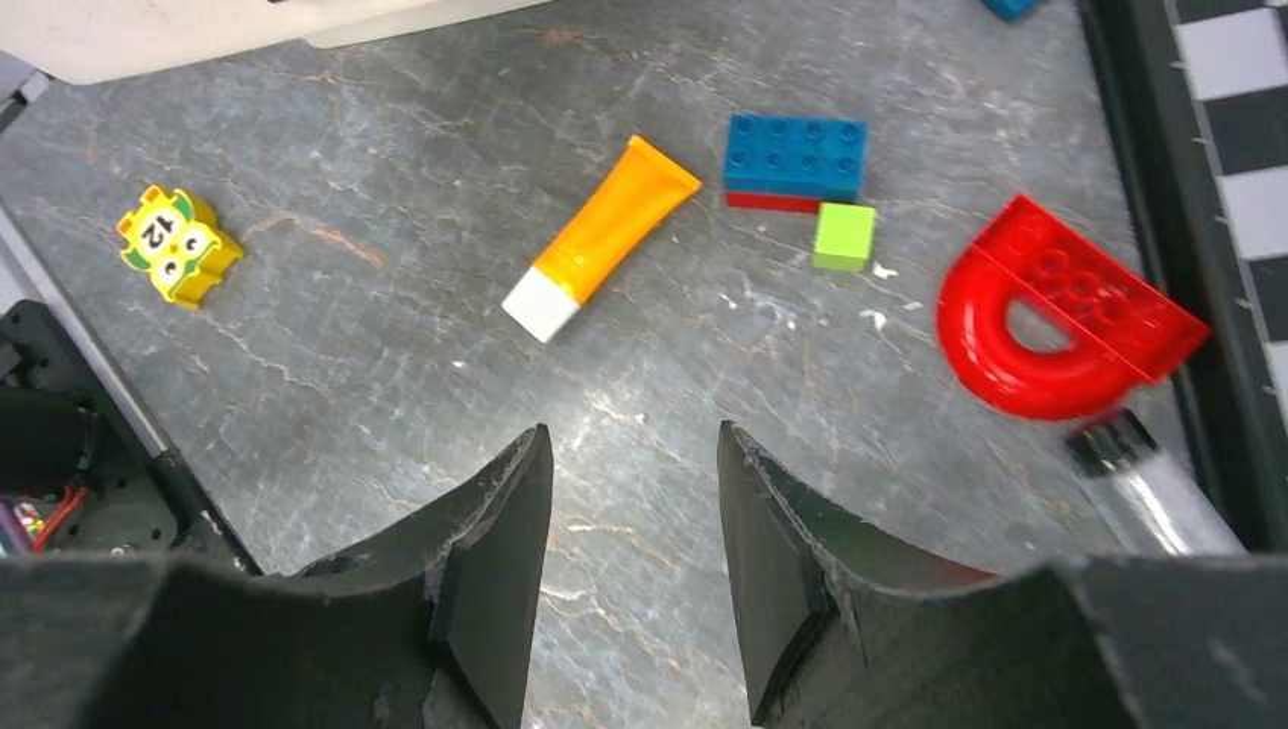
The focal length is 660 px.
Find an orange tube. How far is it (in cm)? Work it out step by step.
Location: (646, 189)
Opposite edges: (531, 333), (669, 158)
Size in the image = sqrt((669 - 531)^2 + (333 - 158)^2) = 223 px
Real size: about 11.7 cm
Depth = focal length * real size / size in the image = 660 * 11.7 / 223 = 34.6 cm
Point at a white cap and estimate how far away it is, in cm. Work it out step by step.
Location: (538, 302)
Opposite edges: (516, 285), (562, 325)
Size in the image = sqrt((562 - 516)^2 + (325 - 285)^2) = 61 px
Real size: about 3.2 cm
Depth = focal length * real size / size in the image = 660 * 3.2 / 61 = 34.6 cm
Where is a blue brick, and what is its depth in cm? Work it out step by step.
Location: (793, 155)
Opposite edges: (726, 150), (862, 162)
Size in the image = sqrt((862 - 726)^2 + (162 - 150)^2) = 137 px
Real size: about 6.2 cm
Depth = focal length * real size / size in the image = 660 * 6.2 / 137 = 29.9 cm
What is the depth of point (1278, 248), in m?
0.261
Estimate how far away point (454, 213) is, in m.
0.377
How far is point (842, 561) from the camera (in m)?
0.075
